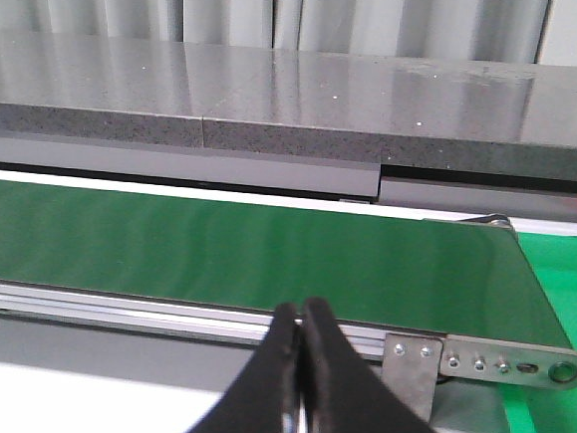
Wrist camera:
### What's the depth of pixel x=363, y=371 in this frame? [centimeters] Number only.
8.2

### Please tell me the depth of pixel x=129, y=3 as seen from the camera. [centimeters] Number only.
124.7

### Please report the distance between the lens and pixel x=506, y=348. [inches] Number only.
11.4

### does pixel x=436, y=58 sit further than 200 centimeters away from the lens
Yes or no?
No

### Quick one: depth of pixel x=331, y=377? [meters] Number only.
0.080

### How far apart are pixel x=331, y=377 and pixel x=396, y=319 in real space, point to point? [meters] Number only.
0.238

